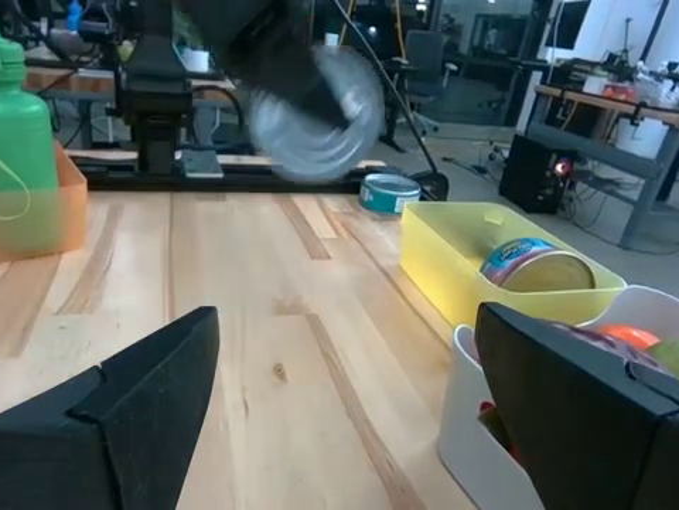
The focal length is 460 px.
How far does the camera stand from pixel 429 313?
42.9cm

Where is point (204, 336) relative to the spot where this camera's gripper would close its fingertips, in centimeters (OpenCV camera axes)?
(-3.2, -0.1, -1.6)

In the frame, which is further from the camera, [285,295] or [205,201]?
[205,201]

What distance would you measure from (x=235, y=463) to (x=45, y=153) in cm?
32.7

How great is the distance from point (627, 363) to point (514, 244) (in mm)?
335

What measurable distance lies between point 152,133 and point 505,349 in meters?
0.581

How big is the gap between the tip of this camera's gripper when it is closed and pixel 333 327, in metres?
0.280

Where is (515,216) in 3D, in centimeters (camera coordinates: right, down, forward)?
(19.1, -4.2, 51.0)

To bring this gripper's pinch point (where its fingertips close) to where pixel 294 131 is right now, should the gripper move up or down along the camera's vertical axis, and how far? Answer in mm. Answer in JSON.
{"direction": "up", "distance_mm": 97}

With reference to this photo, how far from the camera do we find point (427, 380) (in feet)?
1.134

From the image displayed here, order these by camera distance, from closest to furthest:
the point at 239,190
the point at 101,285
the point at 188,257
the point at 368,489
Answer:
the point at 368,489 < the point at 101,285 < the point at 188,257 < the point at 239,190

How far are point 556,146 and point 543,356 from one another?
3.627 metres

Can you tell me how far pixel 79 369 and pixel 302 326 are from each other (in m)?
0.167

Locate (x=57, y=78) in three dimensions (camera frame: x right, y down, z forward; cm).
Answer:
(-85.8, -53.6, 133.5)

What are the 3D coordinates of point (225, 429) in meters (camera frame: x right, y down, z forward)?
(-0.069, 0.106, 0.276)

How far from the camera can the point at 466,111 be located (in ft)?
16.458

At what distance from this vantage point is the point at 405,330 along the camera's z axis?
1.304 ft

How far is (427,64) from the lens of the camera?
4.311 meters

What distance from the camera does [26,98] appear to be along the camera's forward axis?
37.7 cm

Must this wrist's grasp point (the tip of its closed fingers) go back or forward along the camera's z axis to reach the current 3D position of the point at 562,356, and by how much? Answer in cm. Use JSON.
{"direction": "back", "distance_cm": 3.1}

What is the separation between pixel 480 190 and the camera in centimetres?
362.6

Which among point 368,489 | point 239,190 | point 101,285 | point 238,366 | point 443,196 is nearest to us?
point 368,489

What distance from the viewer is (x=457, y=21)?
181.94 inches

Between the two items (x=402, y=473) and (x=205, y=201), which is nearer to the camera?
(x=402, y=473)

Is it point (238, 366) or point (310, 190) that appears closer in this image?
point (238, 366)

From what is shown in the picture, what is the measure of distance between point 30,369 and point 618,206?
13.623ft

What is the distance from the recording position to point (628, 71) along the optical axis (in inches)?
127.39
